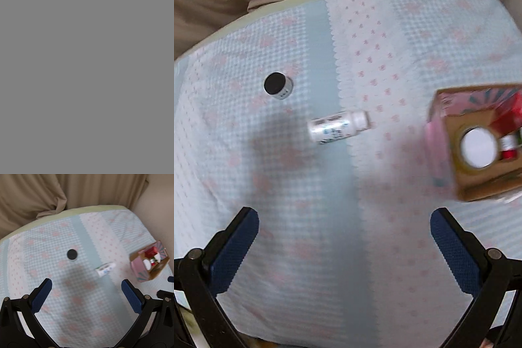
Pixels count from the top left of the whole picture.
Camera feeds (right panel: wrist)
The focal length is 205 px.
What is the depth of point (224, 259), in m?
0.068
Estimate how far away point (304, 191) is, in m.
0.376
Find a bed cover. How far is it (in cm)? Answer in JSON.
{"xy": [376, 58], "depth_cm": 40.4}
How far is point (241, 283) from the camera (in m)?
0.350
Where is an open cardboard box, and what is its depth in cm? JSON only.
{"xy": [505, 141], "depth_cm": 27.4}
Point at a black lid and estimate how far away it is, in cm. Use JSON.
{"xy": [277, 85], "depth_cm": 40.2}
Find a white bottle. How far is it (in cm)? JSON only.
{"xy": [338, 127], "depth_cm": 34.9}
